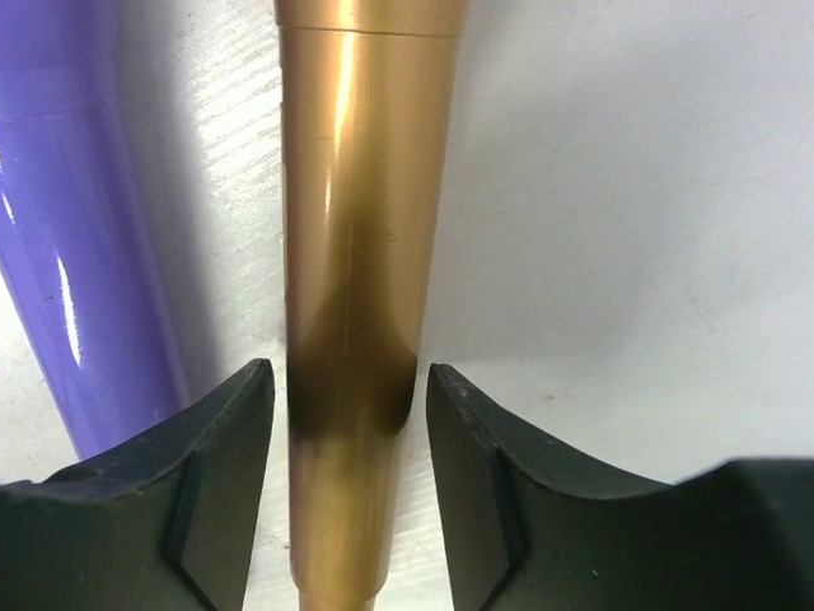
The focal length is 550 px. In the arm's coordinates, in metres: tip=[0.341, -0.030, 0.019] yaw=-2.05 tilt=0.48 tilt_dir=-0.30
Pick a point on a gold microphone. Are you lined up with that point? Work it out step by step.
Gold microphone: pixel (369, 50)
Where the gripper would land: (348, 372)
Gap right in the image ≈ 0.005 m
Gap up in the image ≈ 0.078 m
Image right, in the arm's axes = (cos(yaw), sin(yaw)) = (cos(-2.05), sin(-2.05)) = (-0.461, -0.887)
Image up, in the arm's axes = (-sin(yaw), cos(yaw)) = (0.887, -0.461)
Move = gap right × image right + gap up × image up = 0.005 × (-0.461, -0.887) + 0.078 × (0.887, -0.461) = (0.067, -0.040) m
Goal = tip + move = (0.341, -0.030) + (0.067, -0.040) = (0.408, -0.070) m
Distance to move = √(0.067² + (-0.040)²) = 0.078 m
Lined up (within 0.02 m)? 0.078 ≥ 0.02, so no
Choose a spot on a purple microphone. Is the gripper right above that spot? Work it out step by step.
Purple microphone: pixel (9, 63)
Where the gripper would land: (348, 372)
Gap right in the image ≈ -0.061 m
Gap up in the image ≈ 0.076 m
Image right, in the arm's axes = (cos(yaw), sin(yaw)) = (cos(-2.05), sin(-2.05)) = (-0.461, -0.887)
Image up, in the arm's axes = (-sin(yaw), cos(yaw)) = (0.887, -0.461)
Move = gap right × image right + gap up × image up = -0.061 × (-0.461, -0.887) + 0.076 × (0.887, -0.461) = (0.096, 0.019) m
Goal = tip + move = (0.341, -0.030) + (0.096, 0.019) = (0.437, -0.011) m
Distance to move = √(0.096² + 0.019²) = 0.098 m
Lined up (within 0.02 m)? 0.098 ≥ 0.02, so no
